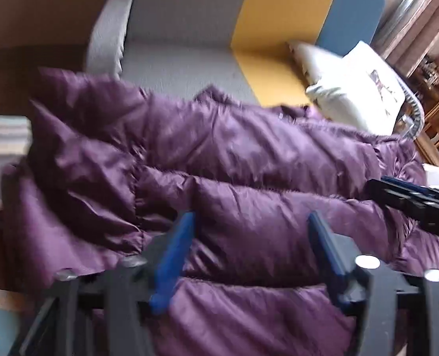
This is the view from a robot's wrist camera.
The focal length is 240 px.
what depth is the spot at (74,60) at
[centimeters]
83.6
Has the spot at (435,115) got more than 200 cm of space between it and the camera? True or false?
false
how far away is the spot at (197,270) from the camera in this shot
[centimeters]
13.7
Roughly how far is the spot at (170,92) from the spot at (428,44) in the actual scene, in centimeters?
158.4
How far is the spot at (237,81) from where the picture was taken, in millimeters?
663
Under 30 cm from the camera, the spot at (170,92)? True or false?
false
